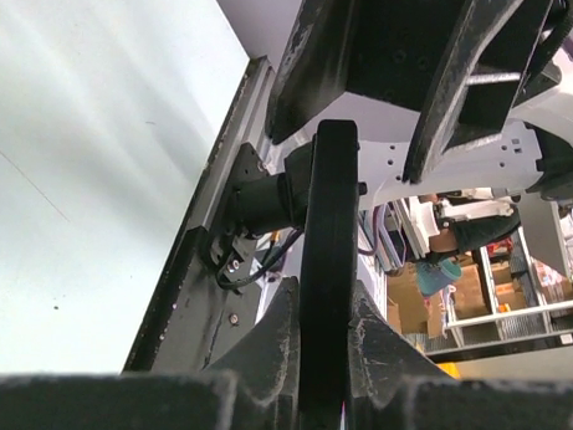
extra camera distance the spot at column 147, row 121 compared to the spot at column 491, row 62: 29.9 cm.
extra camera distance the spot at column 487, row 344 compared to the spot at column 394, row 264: 303.6 cm.
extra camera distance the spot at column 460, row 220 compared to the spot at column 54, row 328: 123.0 cm.
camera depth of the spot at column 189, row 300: 45.3 cm.
